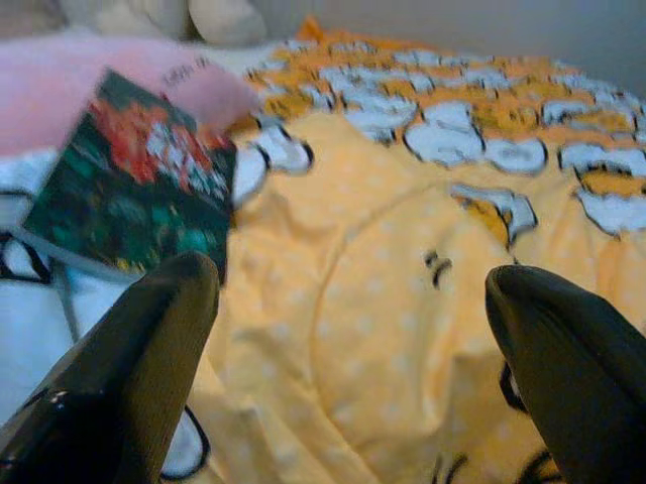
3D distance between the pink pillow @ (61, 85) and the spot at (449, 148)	43.4 cm
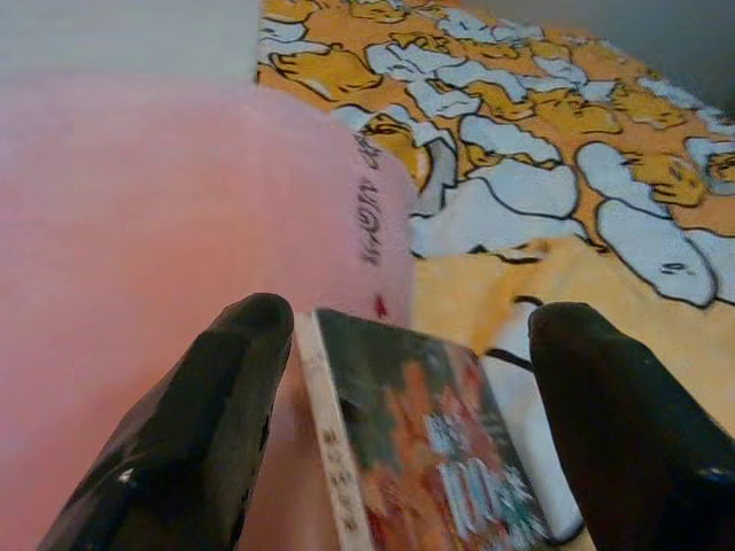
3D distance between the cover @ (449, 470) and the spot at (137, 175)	16.2 cm
